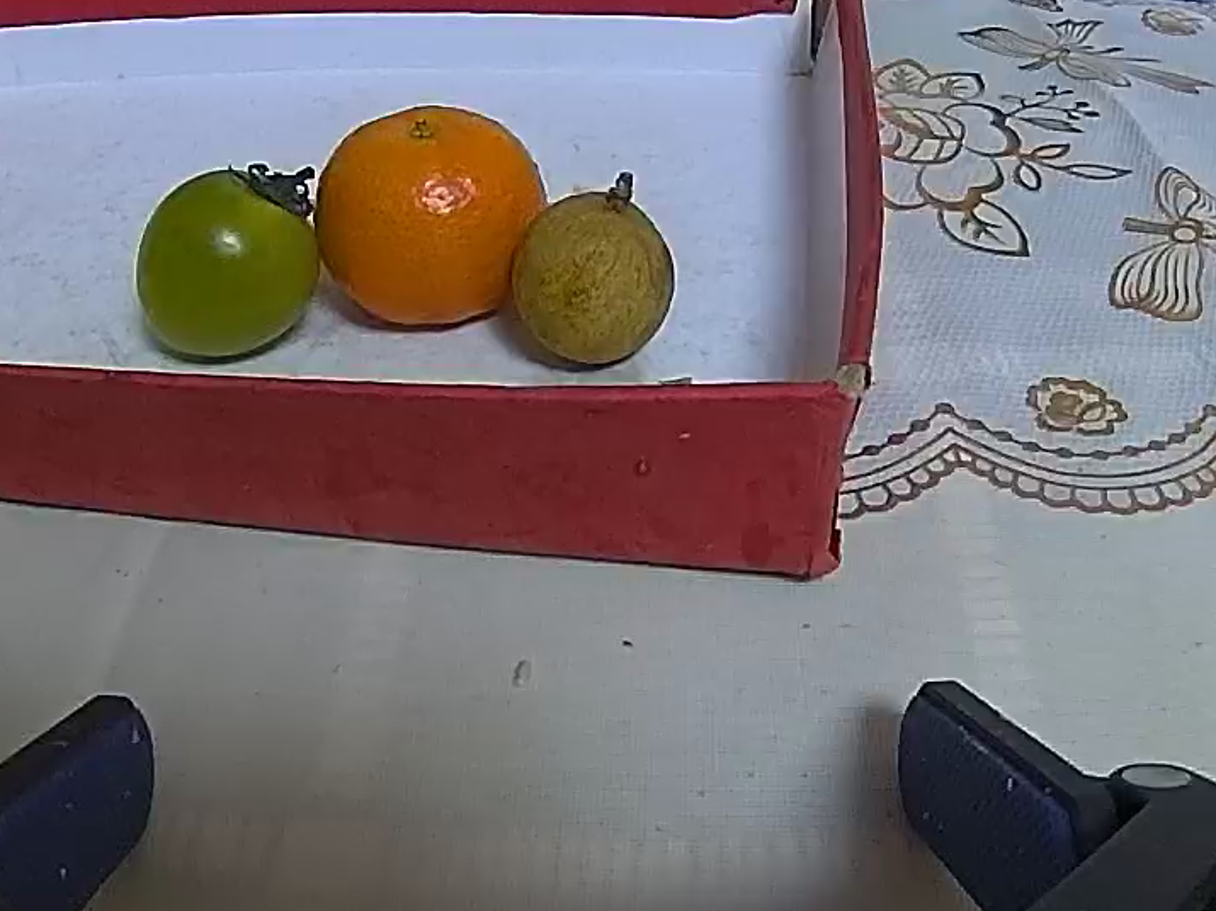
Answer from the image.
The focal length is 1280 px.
Looking at the small round brown fruit @ column 590, row 277, how wide is it? -> 0.03 m
Which would the camera see as farther away: the red box or the small round brown fruit @ column 590, row 277? -> the red box
Let me know the depth of the green fruit @ column 232, row 262. -> 0.21 m
